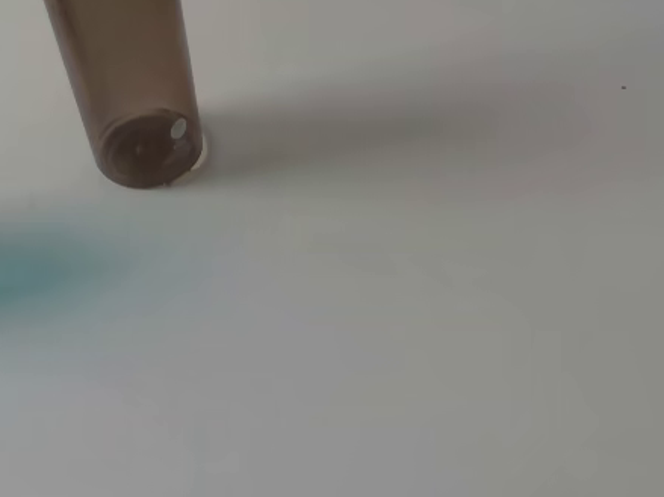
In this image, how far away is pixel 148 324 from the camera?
0.45m

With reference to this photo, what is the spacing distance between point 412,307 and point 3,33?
13.20 inches

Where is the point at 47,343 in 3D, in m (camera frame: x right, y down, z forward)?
(-0.136, 0.045, 0.441)

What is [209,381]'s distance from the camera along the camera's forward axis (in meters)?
0.43

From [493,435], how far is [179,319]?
15.8 cm

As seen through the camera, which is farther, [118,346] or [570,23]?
[570,23]

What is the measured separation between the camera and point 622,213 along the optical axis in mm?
504

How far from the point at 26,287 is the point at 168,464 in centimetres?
12.6

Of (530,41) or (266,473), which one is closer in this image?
(266,473)

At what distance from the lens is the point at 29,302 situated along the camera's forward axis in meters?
0.46

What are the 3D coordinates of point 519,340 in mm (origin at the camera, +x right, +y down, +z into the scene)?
(90, 44, 449)

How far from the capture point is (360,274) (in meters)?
0.47

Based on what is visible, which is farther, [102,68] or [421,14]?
[421,14]

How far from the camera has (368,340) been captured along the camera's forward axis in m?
0.45

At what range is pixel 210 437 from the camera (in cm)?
41.2

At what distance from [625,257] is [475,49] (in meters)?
0.18

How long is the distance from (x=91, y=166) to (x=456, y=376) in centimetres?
23.5

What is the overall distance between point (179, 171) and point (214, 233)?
0.05 meters

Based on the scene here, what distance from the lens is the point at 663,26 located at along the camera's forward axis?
61.5cm

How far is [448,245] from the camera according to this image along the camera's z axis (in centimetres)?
48.6

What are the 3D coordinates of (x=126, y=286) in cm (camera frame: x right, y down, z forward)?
(-10.4, 1.9, 46.4)
